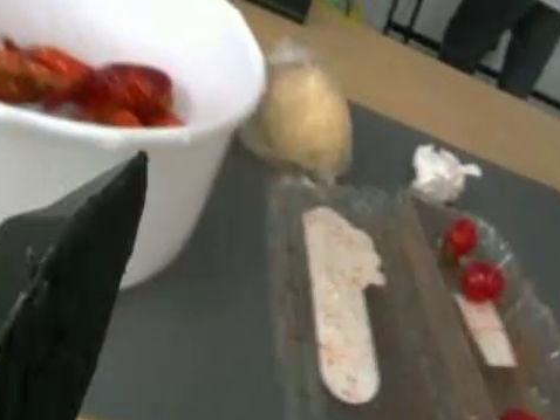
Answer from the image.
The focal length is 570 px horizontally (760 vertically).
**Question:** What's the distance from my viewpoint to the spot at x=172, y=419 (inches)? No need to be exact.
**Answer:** Roughly 11 inches.

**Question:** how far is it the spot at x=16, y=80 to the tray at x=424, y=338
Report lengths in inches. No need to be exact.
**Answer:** About 11 inches apart.

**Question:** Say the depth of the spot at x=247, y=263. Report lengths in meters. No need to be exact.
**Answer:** That's 0.37 meters.

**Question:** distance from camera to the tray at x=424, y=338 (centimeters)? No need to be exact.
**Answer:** The tray at x=424, y=338 sits about 36 centimeters away.

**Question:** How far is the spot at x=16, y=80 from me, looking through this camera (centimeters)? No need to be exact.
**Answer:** It's roughly 37 centimeters from the lens.

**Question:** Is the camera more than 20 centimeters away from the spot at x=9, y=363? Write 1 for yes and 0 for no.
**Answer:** 0

